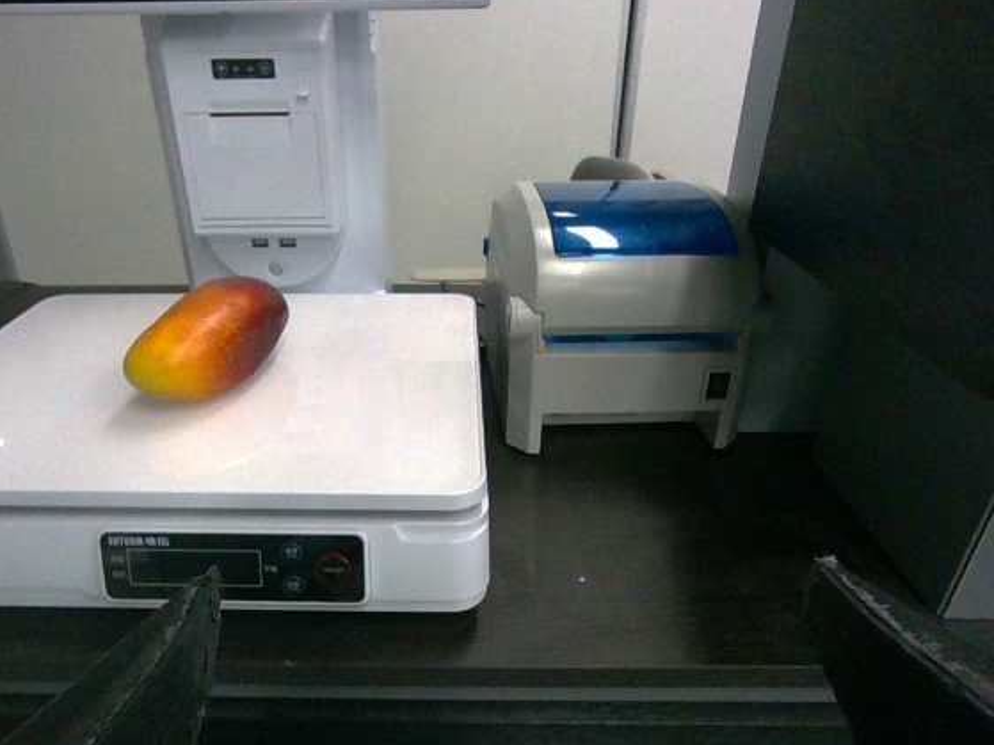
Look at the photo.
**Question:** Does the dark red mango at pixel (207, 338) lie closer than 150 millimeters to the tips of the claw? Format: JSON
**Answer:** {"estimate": false}

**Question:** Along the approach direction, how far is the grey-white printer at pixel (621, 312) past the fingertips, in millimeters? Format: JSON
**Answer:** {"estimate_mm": 391}

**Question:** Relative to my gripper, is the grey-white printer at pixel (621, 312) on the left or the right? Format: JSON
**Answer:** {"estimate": "right"}

